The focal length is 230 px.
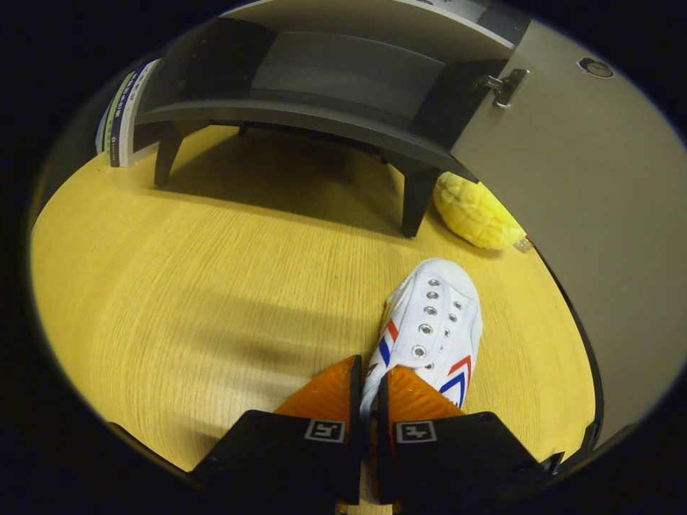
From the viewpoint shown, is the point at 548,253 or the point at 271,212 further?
the point at 271,212

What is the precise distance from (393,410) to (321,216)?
0.200m

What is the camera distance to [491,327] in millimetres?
190

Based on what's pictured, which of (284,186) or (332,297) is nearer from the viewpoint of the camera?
(332,297)

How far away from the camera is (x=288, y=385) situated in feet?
0.399

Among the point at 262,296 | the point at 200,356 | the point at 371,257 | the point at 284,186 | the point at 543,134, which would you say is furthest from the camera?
the point at 284,186

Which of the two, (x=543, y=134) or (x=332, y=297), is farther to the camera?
(x=332, y=297)

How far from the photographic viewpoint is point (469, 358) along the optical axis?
0.123 meters

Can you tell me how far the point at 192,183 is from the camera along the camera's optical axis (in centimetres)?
22.1

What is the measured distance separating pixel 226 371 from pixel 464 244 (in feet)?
0.979

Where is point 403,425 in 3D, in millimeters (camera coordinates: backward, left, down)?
(-60, -19, 68)

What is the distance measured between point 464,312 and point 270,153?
0.334m

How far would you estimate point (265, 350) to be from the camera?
134 mm

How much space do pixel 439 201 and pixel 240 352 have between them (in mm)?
294

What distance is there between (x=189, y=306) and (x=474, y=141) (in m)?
0.257

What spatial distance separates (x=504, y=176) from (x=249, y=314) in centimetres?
19.7

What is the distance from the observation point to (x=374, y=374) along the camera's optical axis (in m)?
0.110

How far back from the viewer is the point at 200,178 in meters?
0.229

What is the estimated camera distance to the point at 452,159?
163 mm

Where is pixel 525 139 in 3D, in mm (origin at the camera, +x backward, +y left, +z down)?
(-94, -108, -88)

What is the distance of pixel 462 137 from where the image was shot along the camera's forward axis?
0.159m

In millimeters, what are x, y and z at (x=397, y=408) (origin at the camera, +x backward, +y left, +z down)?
(-80, -21, 75)

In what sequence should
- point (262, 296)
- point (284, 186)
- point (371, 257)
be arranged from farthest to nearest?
point (284, 186), point (371, 257), point (262, 296)
